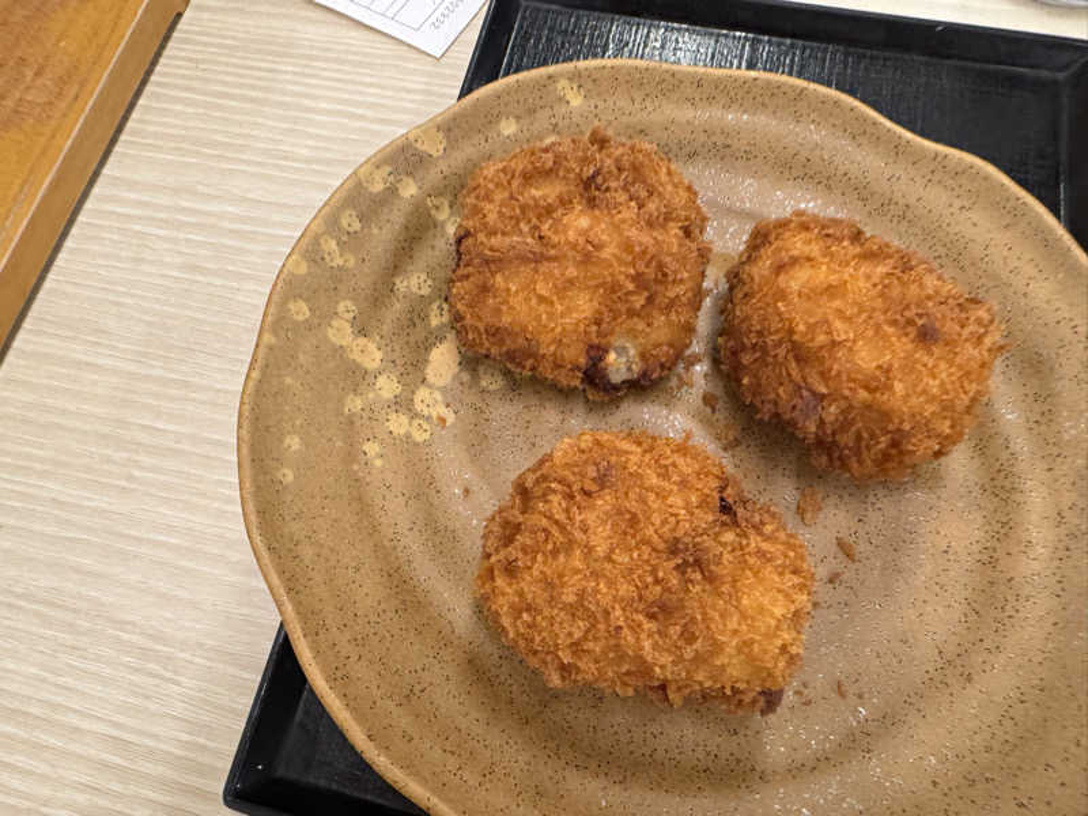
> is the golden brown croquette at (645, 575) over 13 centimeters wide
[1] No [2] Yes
1
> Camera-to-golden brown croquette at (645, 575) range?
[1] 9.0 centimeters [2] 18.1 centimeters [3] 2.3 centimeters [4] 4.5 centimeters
2
